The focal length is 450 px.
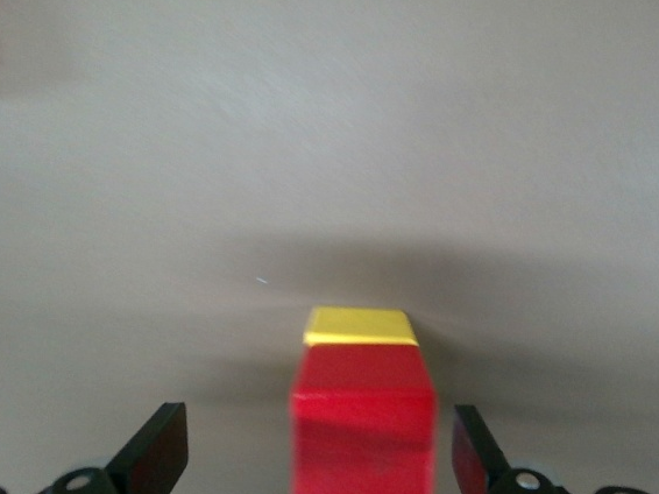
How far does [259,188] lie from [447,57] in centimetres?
11.8

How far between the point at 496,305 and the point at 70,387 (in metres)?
0.245

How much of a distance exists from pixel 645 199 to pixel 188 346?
26.1 cm

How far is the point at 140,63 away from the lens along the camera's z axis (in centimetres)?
23.6

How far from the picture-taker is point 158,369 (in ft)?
0.851

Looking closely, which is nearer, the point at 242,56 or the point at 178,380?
the point at 242,56

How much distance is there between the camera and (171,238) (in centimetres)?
24.8

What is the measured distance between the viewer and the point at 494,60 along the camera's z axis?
0.225 meters

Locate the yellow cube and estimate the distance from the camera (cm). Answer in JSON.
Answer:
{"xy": [362, 327], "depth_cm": 21.8}

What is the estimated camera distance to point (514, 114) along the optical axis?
0.228 metres

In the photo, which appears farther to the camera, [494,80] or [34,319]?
[34,319]

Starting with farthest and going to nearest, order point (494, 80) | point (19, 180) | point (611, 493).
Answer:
point (19, 180) → point (494, 80) → point (611, 493)

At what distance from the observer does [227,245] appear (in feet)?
0.810

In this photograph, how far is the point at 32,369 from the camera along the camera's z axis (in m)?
0.263

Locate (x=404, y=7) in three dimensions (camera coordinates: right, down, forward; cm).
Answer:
(3.8, -12.1, 22.5)

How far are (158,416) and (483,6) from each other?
9.09 inches

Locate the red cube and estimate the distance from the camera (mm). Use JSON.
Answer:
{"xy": [365, 443], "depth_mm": 159}

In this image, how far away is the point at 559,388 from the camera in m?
0.248

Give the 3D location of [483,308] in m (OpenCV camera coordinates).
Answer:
(0.084, 0.033, 0.244)
